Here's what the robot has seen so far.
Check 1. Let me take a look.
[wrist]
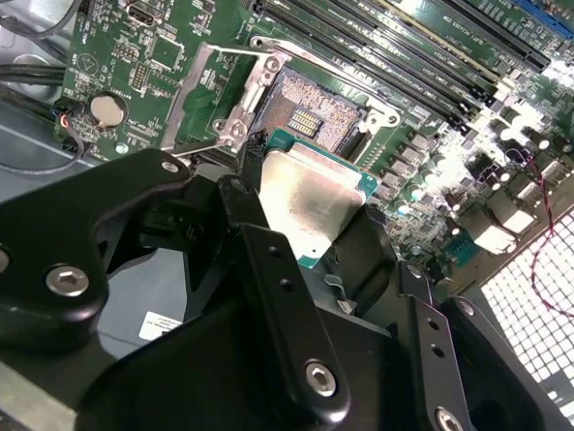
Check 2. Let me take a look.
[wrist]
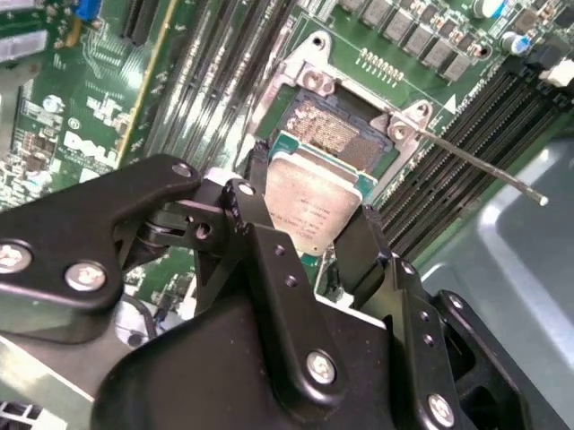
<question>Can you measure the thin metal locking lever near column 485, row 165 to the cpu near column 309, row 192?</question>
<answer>63 millimetres.</answer>
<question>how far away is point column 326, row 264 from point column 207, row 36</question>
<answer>136 millimetres.</answer>
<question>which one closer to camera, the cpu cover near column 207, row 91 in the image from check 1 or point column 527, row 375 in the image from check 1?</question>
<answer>Point column 527, row 375 in the image from check 1.</answer>
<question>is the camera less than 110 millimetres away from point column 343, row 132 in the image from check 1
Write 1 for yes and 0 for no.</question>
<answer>0</answer>
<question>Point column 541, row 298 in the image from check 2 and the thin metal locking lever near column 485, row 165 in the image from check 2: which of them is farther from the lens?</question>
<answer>Point column 541, row 298 in the image from check 2.</answer>
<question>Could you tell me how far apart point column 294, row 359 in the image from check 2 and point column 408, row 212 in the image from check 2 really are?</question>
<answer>145 millimetres.</answer>
